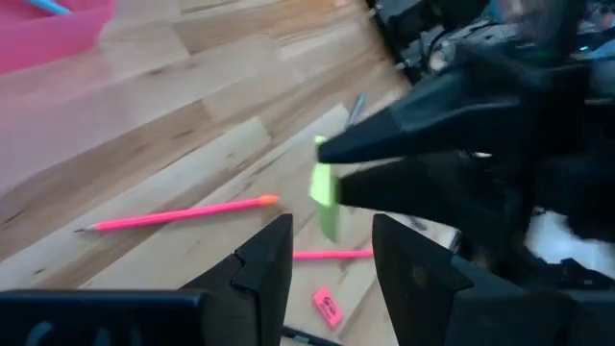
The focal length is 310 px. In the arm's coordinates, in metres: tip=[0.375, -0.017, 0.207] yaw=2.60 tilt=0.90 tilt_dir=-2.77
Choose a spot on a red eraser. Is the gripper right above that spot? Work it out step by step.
Red eraser: pixel (328, 307)
Spot straight below the gripper: (170, 258)
Gap right in the image ≈ 0.182 m
Gap up in the image ≈ -0.048 m
Image right, in the arm's axes = (cos(yaw), sin(yaw)) = (cos(2.60), sin(2.60)) = (-0.857, 0.516)
Image up, in the arm's axes = (-sin(yaw), cos(yaw)) = (-0.516, -0.857)
Move = gap right · image right + gap up · image up = 0.182 · (-0.857, 0.516) + (-0.048) · (-0.516, -0.857) = (-0.131, 0.135) m
Goal = tip + move = (0.375, -0.017) + (-0.131, 0.135) = (0.244, 0.118) m
Distance to move = √((-0.131)² + 0.135²) = 0.188 m
Lined up (within 0.02 m)? 0.188 ≥ 0.02, so no
